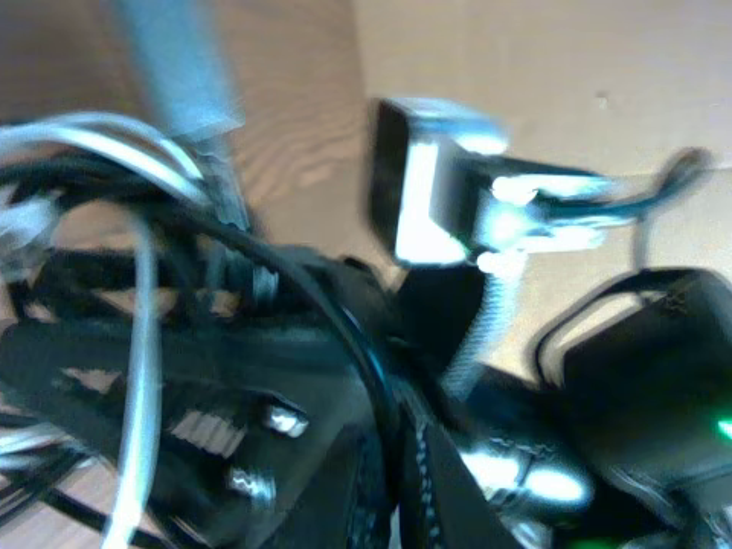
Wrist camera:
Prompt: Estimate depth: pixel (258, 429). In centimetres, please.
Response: 11.9 centimeters

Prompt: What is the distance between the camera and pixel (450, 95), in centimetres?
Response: 77.1 centimeters

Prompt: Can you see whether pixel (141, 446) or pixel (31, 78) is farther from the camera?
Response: pixel (31, 78)

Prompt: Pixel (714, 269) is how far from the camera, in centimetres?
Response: 70.0 centimeters

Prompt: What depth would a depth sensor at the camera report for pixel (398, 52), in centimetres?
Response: 78.0 centimeters

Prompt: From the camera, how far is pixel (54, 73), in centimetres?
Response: 33.0 centimeters

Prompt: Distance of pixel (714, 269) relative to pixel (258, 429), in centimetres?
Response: 79.6 centimeters

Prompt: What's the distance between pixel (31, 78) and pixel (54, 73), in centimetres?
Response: 1.7 centimeters

